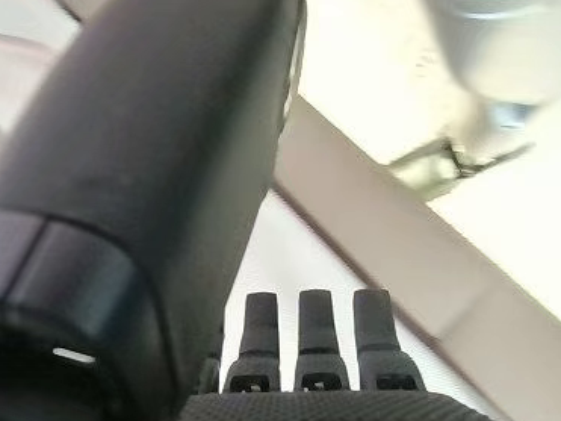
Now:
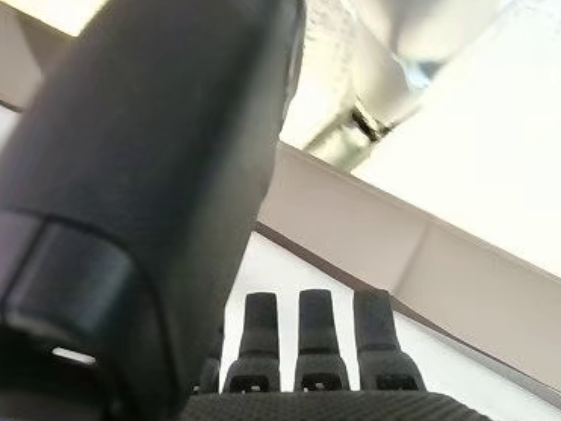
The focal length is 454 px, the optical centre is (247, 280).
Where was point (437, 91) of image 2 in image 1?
[548, 145]
